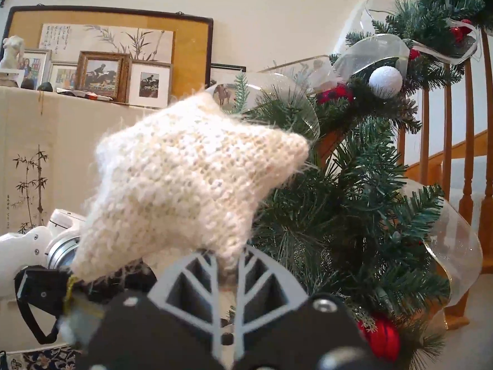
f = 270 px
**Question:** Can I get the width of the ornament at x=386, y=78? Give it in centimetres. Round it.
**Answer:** ~7 cm.

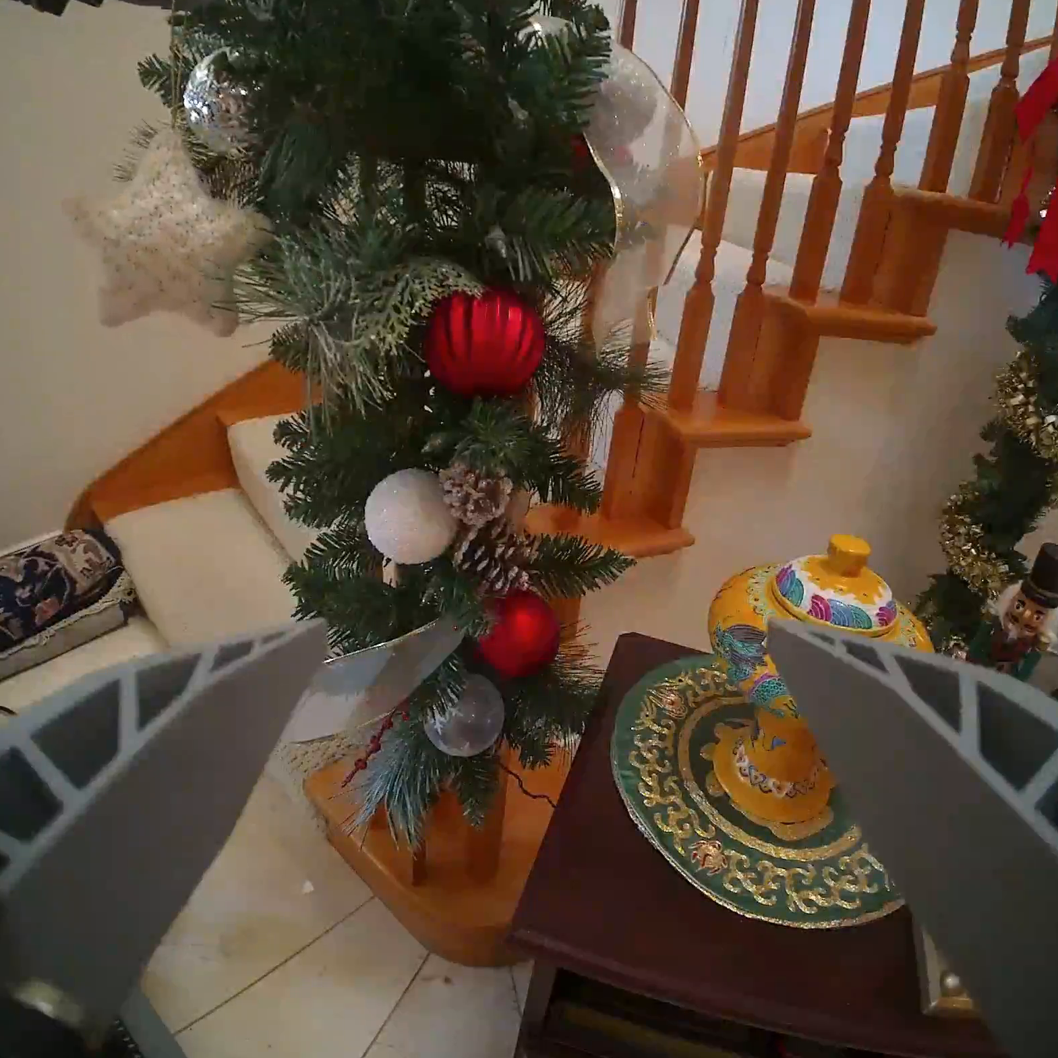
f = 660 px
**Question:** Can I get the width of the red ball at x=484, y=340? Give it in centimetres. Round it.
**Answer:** ~7 cm.

